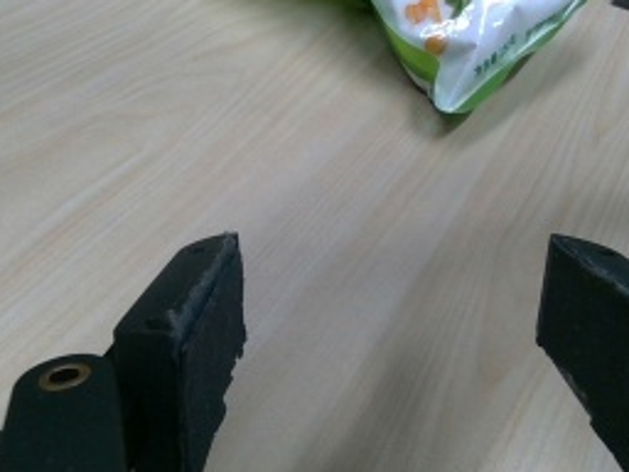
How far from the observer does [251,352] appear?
0.563 feet

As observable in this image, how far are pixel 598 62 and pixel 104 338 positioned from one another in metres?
0.298

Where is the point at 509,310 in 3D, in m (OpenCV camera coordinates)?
(0.071, 0.027, 0.188)

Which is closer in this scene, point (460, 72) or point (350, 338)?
point (350, 338)

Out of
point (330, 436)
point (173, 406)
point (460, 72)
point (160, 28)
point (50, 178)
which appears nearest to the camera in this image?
point (173, 406)

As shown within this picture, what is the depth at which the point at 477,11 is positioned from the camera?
0.243 meters

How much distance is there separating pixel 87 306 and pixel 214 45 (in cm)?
15.9

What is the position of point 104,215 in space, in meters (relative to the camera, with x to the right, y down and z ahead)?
(-0.077, -0.008, 0.202)

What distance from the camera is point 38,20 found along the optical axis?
10.98 inches

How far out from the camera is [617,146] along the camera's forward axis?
0.833 ft

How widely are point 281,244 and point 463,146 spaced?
10.3 cm

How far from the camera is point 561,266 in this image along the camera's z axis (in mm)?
93

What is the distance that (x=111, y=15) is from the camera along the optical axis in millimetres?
287

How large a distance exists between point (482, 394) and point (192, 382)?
0.397 ft

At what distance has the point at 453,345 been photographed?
0.178 metres

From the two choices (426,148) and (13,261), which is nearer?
(13,261)

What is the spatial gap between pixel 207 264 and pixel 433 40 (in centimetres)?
19.2

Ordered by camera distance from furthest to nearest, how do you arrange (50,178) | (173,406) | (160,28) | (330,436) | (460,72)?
1. (160,28)
2. (460,72)
3. (50,178)
4. (330,436)
5. (173,406)

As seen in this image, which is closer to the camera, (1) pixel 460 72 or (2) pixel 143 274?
(2) pixel 143 274

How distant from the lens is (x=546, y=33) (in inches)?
10.39

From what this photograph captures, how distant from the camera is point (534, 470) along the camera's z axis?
6.02 inches

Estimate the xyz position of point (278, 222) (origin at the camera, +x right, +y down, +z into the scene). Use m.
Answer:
(-0.013, -0.005, 0.206)

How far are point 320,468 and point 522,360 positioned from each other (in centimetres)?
7.7
